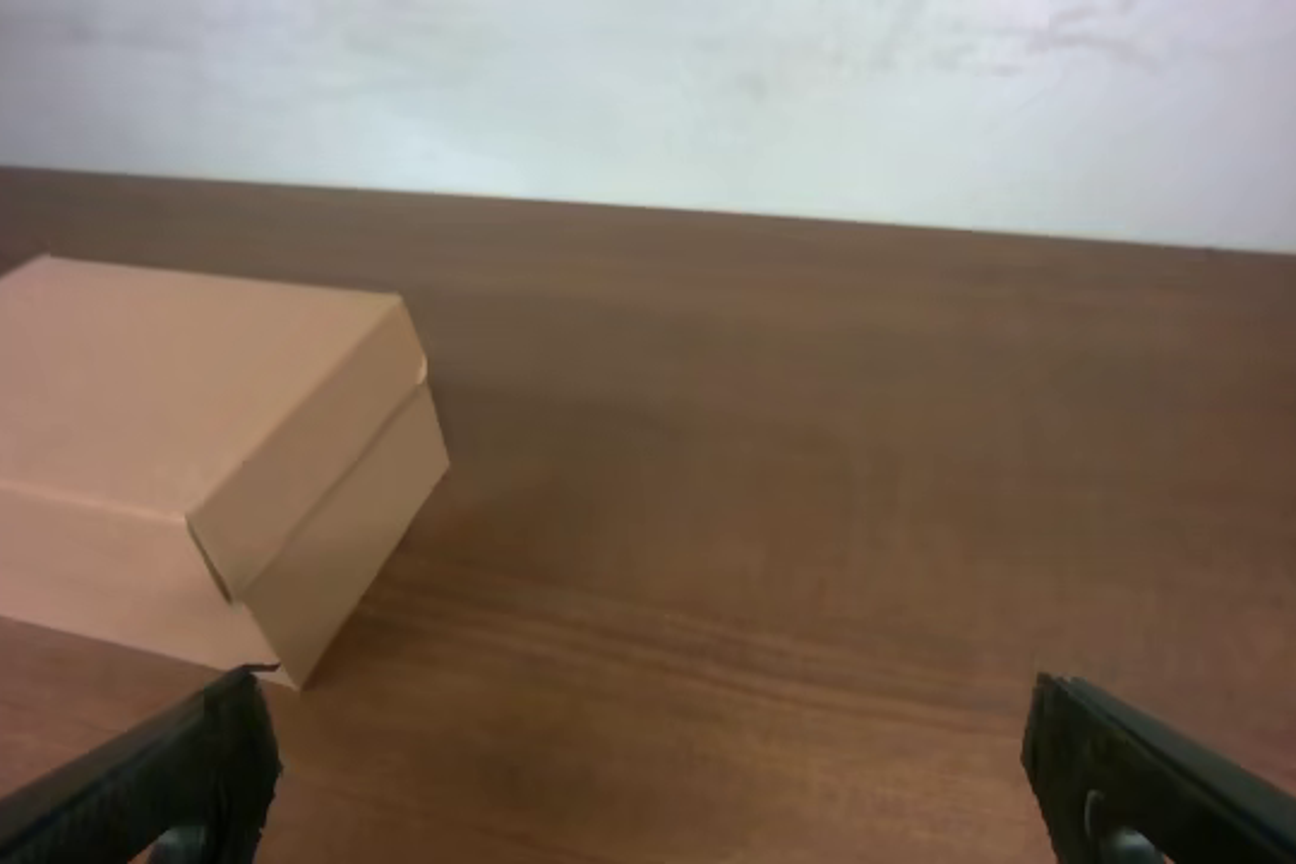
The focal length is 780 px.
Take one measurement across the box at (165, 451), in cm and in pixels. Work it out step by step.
Actual span ≈ 16.2 cm
Edges: (144, 649), (185, 274)
Span in pixels = √((185 - 144)² + (649 - 274)²) = 377 px
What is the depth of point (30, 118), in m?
0.722
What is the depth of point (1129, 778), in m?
0.076
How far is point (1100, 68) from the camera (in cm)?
50.2
